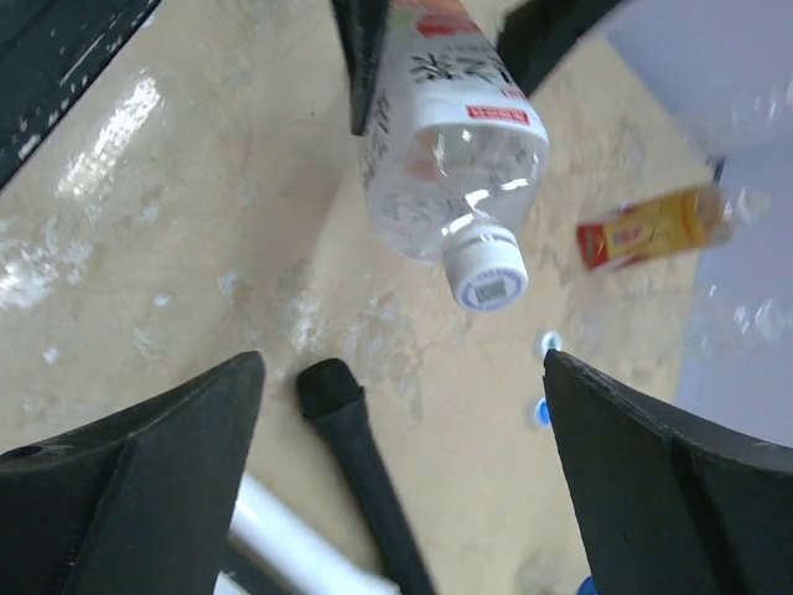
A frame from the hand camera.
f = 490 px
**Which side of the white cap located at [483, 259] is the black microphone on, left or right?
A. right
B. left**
B. left

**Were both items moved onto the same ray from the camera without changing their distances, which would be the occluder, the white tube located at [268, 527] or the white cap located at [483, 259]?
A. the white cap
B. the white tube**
A. the white cap

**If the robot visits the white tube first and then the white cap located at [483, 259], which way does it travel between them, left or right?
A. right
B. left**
A. right

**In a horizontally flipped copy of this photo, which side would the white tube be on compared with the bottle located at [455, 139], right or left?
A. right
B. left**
A. right

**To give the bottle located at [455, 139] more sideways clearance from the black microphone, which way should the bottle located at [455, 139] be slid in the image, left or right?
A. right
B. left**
A. right

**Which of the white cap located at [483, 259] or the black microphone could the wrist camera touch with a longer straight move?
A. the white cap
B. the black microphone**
B. the black microphone

